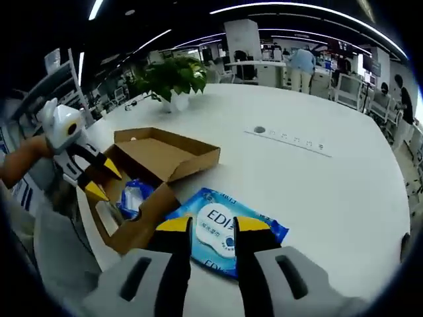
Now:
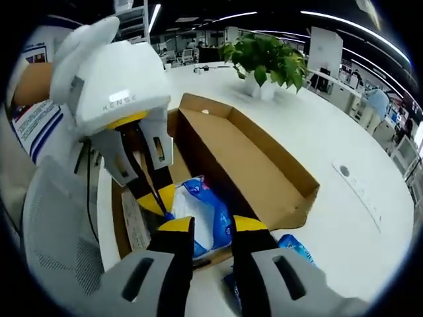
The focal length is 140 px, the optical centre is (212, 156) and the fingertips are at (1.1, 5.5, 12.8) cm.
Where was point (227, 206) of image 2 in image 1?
[153, 187]
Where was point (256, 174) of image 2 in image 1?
[166, 161]
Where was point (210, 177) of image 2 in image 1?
[143, 177]
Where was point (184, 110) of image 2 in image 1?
[119, 143]
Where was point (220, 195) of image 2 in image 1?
[149, 183]
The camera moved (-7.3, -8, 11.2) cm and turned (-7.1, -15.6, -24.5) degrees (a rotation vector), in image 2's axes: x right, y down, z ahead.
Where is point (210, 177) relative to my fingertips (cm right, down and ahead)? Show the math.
Same point in image 1: (143, 177)
Lens distortion: too large to triangulate
Estimated depth: about 21.7 cm
Right of the camera: about -0.2 cm
Down from the camera: about 3.4 cm
Offset = (right, down, depth) - fingertips = (-0.2, 3.4, 21.7) - (1.1, 5.5, 12.8) = (-1.3, -2.1, 8.9) cm
Between the fingers? no
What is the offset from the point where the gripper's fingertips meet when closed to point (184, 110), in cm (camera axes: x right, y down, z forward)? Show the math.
Same point in image 1: (119, 143)
Lens distortion: too large to triangulate
Estimated depth: about 30.1 cm
Right of the camera: about -6.2 cm
Down from the camera: about -10.4 cm
Offset = (right, down, depth) - fingertips = (-6.2, -10.4, 30.1) - (1.1, 5.5, 12.8) = (-7.3, -15.9, 17.3) cm
Between the fingers? no
